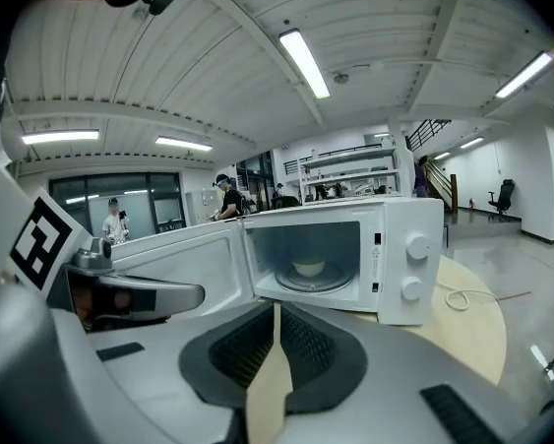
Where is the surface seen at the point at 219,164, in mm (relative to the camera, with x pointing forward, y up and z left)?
(4771, 1962, 1947)

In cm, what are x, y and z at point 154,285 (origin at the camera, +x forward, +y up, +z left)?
(10.6, -5.6, 11.1)

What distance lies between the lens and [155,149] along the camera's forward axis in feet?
9.621

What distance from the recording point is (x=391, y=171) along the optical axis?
242.9 cm

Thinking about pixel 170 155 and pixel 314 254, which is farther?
pixel 170 155

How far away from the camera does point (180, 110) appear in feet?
6.469

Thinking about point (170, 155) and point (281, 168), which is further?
point (281, 168)

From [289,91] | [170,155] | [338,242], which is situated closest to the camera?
[338,242]

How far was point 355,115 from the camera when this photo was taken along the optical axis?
105.82 inches

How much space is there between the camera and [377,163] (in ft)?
9.828

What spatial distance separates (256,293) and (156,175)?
507.0 centimetres

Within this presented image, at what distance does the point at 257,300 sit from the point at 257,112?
10.662 ft

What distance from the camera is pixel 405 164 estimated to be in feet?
7.722

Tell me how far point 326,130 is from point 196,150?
3336mm

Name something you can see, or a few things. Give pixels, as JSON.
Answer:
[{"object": "round glass turntable", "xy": [311, 284]}, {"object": "pale cord", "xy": [463, 297]}]

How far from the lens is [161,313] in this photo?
4.00 inches

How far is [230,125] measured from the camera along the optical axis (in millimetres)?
2873

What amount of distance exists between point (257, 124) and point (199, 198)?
2.645m
